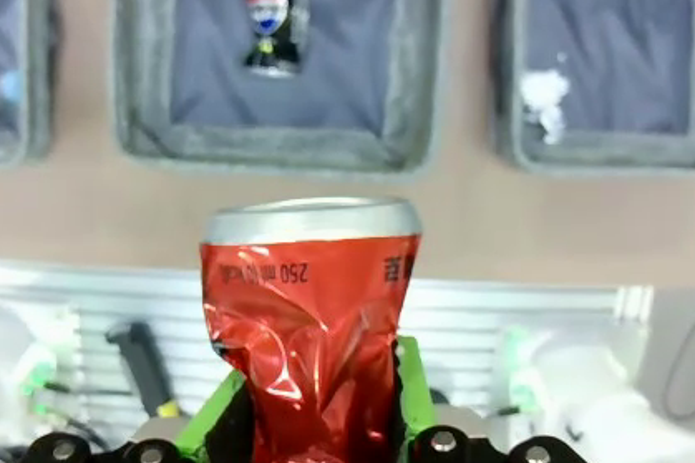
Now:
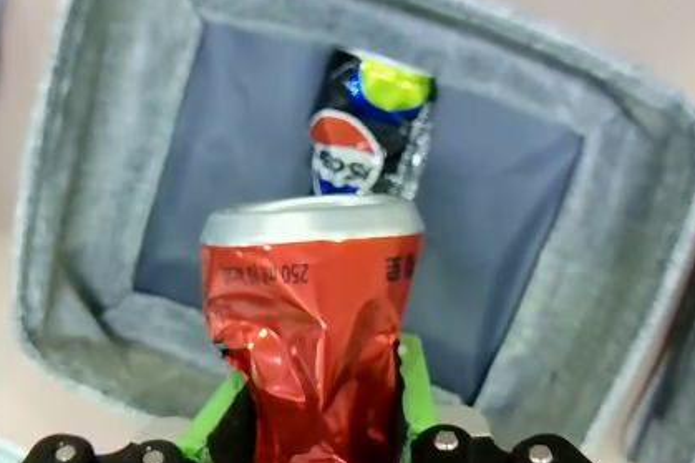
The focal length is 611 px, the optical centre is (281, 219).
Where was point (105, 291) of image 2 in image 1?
[156, 128]
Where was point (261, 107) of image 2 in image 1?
[218, 1]
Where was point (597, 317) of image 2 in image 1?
[428, 57]
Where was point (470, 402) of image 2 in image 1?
[380, 135]
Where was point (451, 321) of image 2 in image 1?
[353, 88]
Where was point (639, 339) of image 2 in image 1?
[440, 48]
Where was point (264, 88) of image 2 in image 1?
out of view
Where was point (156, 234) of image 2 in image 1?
[178, 86]
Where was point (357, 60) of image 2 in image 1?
out of view
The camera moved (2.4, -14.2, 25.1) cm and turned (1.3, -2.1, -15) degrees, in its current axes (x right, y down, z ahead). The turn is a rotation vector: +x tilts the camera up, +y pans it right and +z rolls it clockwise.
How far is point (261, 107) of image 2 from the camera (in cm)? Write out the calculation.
In image 1: (218, 1)
Lens distortion: too large to triangulate
Estimated depth ≈ 30.9 cm
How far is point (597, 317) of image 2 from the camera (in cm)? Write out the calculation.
In image 1: (428, 57)
Lens distortion: too large to triangulate
Estimated depth ≈ 27.7 cm
